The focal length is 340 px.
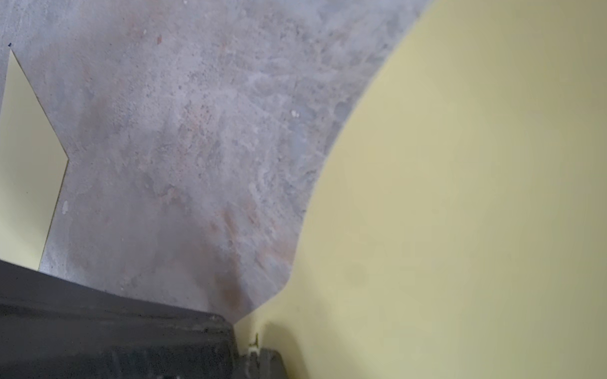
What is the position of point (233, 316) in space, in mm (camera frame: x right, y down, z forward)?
(-24, 38, 109)

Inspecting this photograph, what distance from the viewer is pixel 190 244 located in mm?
120

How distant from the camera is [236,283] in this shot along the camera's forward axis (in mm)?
108

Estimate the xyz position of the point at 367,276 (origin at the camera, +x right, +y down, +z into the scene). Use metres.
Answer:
(0.014, 0.019, 0.080)

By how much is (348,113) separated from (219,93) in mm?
48

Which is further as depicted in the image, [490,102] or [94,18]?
[94,18]

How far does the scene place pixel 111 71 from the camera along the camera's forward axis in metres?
0.15

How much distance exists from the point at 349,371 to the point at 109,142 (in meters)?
0.14

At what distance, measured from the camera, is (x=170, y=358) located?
3.26 inches

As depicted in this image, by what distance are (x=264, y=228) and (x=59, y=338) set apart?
0.186 feet

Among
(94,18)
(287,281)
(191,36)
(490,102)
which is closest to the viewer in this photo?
(490,102)

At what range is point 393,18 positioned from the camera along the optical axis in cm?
8.0

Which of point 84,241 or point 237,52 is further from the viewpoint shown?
point 84,241

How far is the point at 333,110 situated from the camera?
0.09 metres

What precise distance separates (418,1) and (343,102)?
2.5 cm

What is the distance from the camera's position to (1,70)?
25.6 centimetres

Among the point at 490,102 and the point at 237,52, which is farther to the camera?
the point at 237,52

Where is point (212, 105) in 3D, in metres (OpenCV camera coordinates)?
(-0.033, -0.027, 0.113)

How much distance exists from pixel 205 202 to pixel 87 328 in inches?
2.01

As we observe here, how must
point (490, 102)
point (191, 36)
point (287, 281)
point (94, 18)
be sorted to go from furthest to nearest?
point (94, 18), point (191, 36), point (287, 281), point (490, 102)

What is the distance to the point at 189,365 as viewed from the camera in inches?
3.43

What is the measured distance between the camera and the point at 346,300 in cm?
8.3

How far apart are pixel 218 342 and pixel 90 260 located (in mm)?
115
